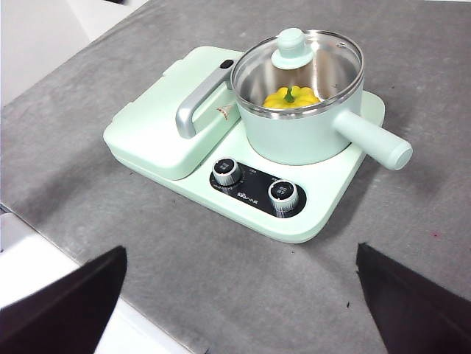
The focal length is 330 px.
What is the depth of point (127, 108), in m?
0.527
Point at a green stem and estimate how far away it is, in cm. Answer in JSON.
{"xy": [288, 97], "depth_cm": 41.9}
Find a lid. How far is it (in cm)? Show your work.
Position in the image: (321, 60)
Edge pixels: (233, 89), (362, 54)
Span in pixels = sqrt((362 - 233)**2 + (89 - 54)**2) = 134 px
True span ~ 15.5 cm
Distance = focal length * true span / span in pixels = 330 * 15.5 / 134 = 38.2 cm
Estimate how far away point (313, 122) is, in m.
0.362
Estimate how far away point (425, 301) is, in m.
0.082
